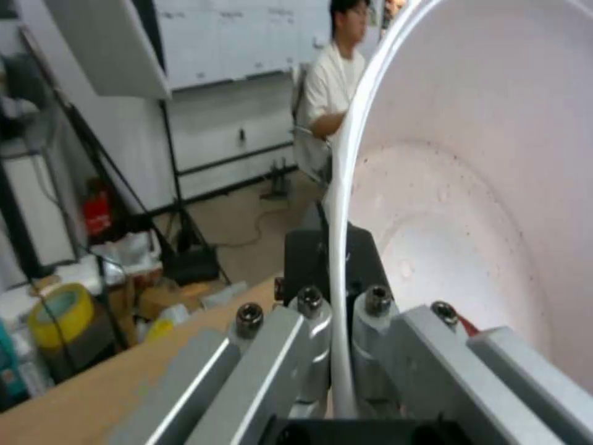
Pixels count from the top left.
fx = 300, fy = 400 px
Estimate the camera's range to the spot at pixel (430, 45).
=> It's about 6.9 in away.
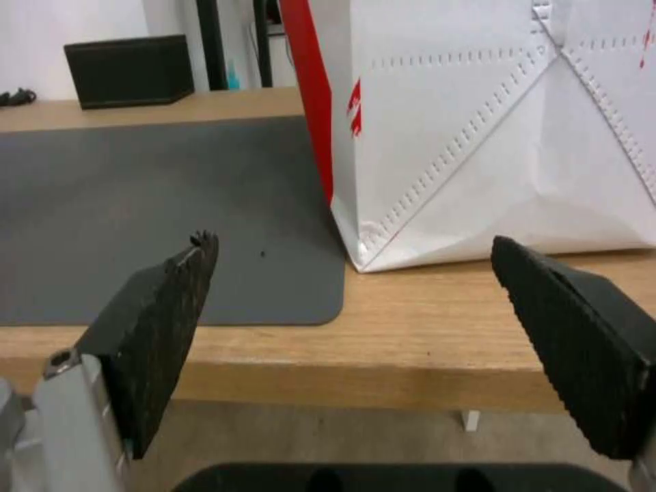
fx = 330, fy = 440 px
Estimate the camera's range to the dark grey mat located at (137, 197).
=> It's about 13.7 in away.
